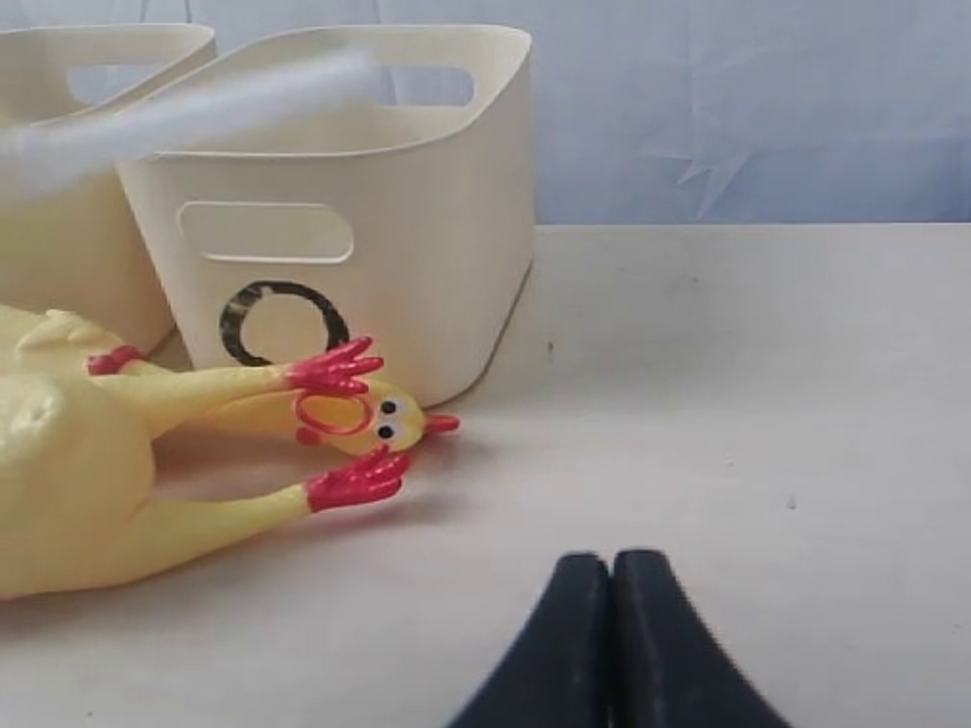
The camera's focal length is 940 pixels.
Relative to where the hand is now, is the chicken located at (83, 523) left or right?
=> left
What is the projected distance from the fingertips to the chicken located at (83, 523) along the approach direction? (in mm) Just the number.
=> 216
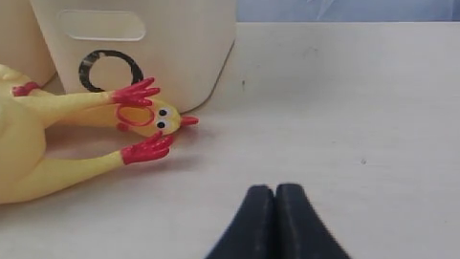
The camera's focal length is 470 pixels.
Relative to where the hand is now, is the chicken located at (11, 112) left or right?
=> left
What is the projected distance from the fingertips to the chicken located at (11, 112) along the approach direction? (in mm) Just the number.
=> 238
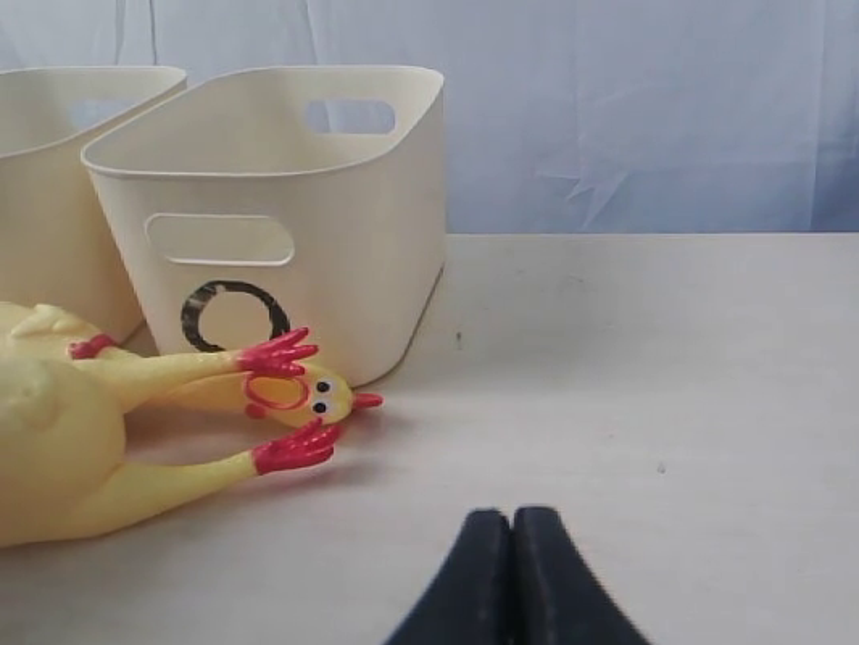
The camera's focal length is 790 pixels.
Relative to where the hand is now, is the chicken located at (68, 484) left or right?
=> left
What is the projected distance from the fingertips to the bin located at (265, 216) along the approach direction? (in mm) Just the number.
=> 323
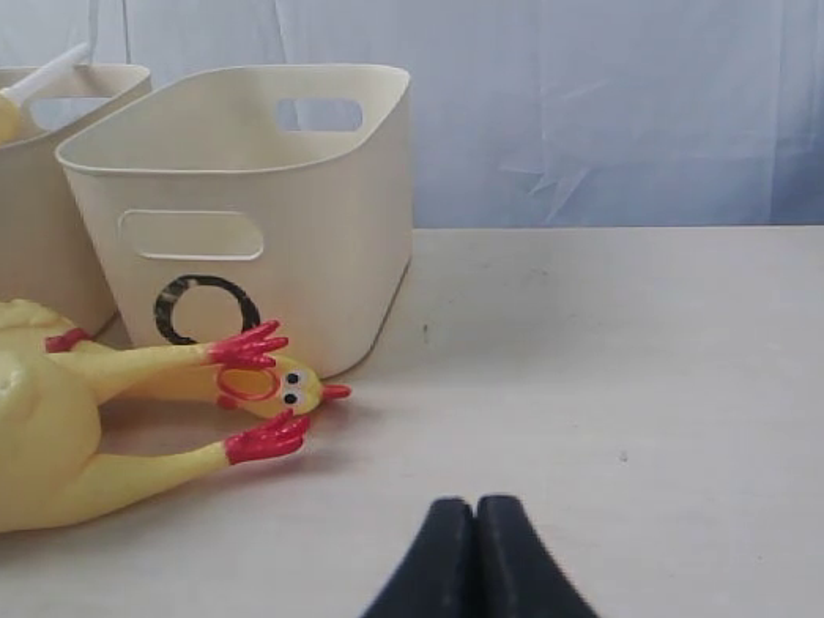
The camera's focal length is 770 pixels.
Relative to where the hand is now, is the chicken located at (44, 379) left or right?
=> left
What is the projected distance from the fingertips to the chicken located at (44, 379) along the approach direction? (in mm) Just the number.
=> 238
